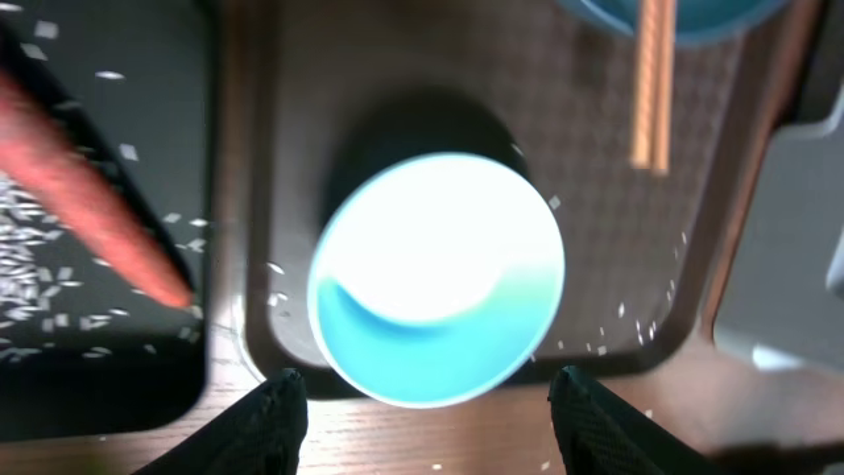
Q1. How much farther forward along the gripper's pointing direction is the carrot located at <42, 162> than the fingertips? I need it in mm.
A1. 79 millimeters

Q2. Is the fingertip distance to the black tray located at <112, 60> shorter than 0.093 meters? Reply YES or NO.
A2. NO

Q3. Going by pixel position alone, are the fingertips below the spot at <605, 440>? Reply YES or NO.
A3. NO

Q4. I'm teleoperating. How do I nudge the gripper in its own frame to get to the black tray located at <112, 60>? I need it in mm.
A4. left 125 millimeters / up 62 millimeters / forward 114 millimeters

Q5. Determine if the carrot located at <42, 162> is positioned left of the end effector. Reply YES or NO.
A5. YES

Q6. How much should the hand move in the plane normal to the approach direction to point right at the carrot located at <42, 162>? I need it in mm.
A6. left 138 millimeters / up 29 millimeters

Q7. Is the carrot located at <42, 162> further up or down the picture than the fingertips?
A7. up

